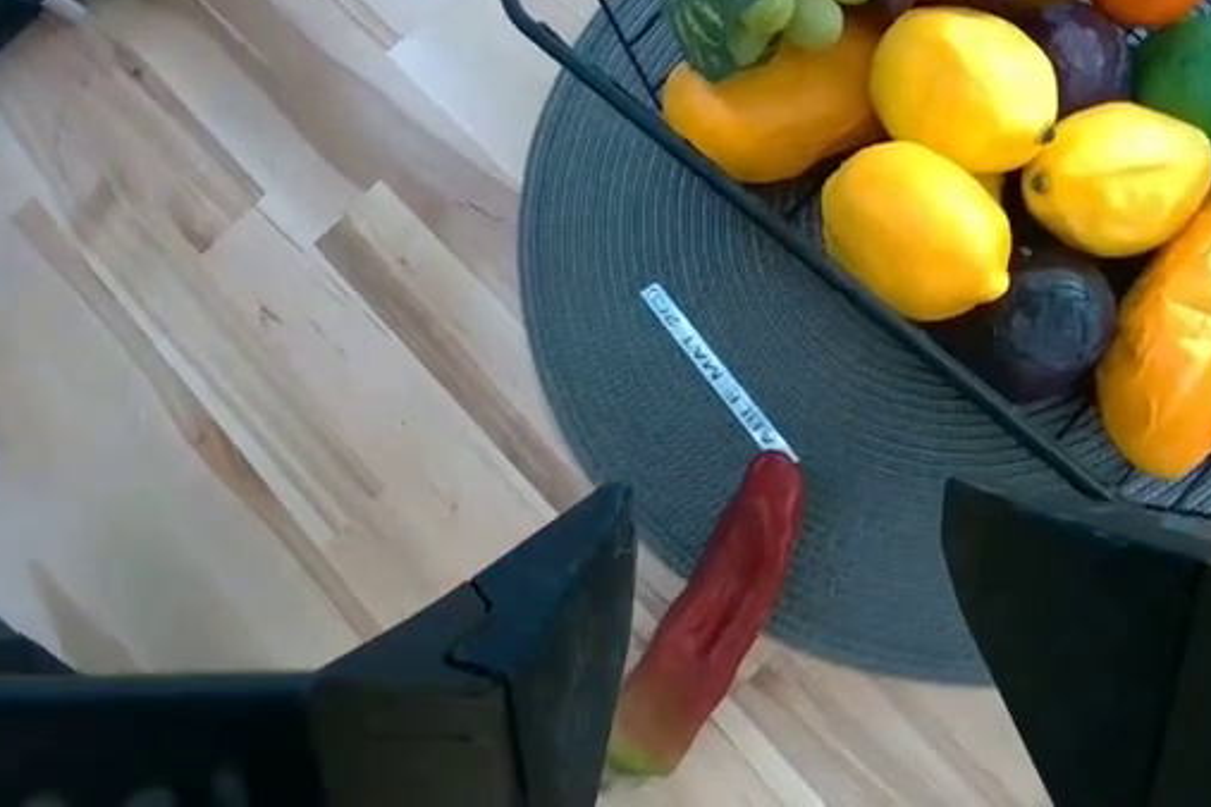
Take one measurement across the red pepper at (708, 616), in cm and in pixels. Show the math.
Physical span ≈ 3.2 cm
Edges: (676, 598), (750, 641)
Span in pixels = √((750 - 676)² + (641 - 598)²) = 86 px
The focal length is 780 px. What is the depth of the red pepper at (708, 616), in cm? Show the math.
Distance from the camera = focal length · physical span / span in pixels = 780 · 3.2 / 86 = 29.0 cm
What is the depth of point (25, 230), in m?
0.387
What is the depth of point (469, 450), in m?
0.337
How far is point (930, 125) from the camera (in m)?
0.258
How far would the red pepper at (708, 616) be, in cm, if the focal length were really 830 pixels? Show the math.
Distance from the camera = focal length · physical span / span in pixels = 830 · 3.2 / 86 = 30.9 cm
